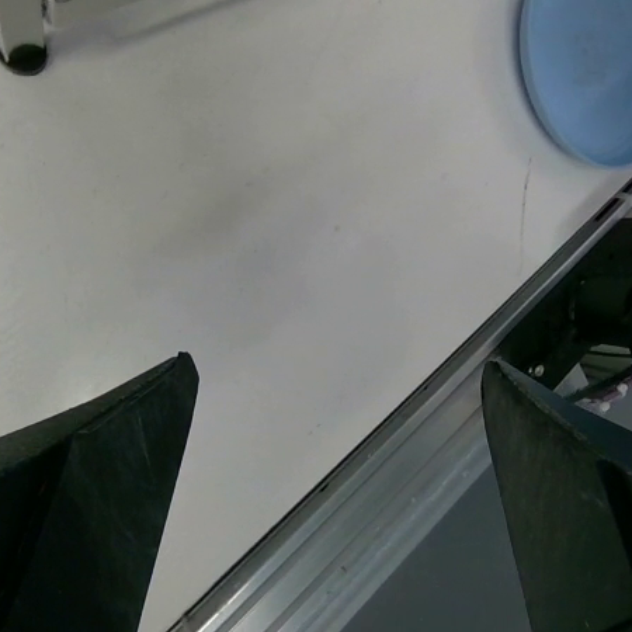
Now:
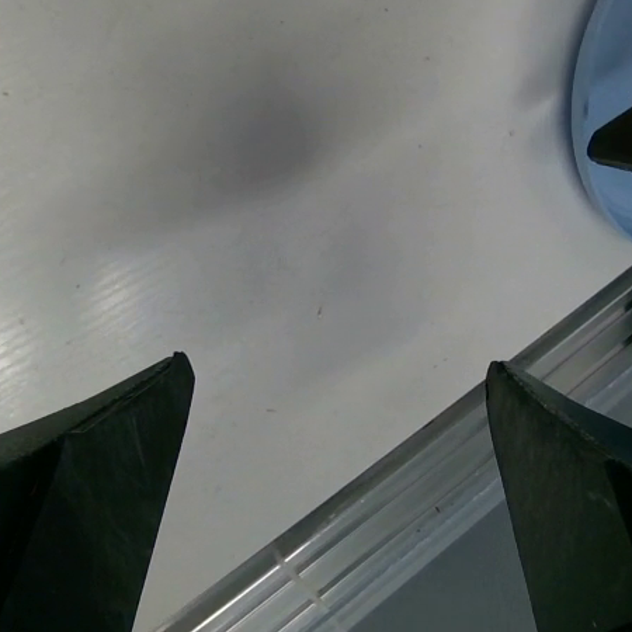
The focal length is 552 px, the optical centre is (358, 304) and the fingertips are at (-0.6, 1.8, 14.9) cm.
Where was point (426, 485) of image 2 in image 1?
[326, 545]
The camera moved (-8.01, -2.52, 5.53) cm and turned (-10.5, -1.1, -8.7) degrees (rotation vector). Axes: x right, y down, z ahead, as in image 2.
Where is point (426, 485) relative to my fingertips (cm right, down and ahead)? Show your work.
Same point in image 1: (326, 545)
Lens distortion: small
With the camera's turn undone = (326, 545) rotated by (10.5, 1.1, 8.7) degrees = (312, 426)
Shift in x = 312 - 426 = -114 px
Pixels from centre = 312 - 358 = -46 px
Depth = (focal length * move right - pixels from centre * move ahead) / shift = (552 * (-8.01) - (-46) * 5.53) / (-114) = (-4421.52 - (-254.38)) / (-114) = -4167.14 / (-114) = 36.6 cm
Right of the camera = (x - centre x) * depth / focal length = (426 - 358) * 36.6 / 552 = 4.5 cm
Down from the camera = (y - centre y) * depth / focal length = (485 - 304) * 36.6 / 552 = 12.0 cm
From the fingertips = (right, down, depth) - fingertips = (4.5, 12.0, 36.6) - (-0.6, 1.8, 14.9) = (5.1, 10.2, 21.7) cm
If I closed now, would that point be between the fingertips? no
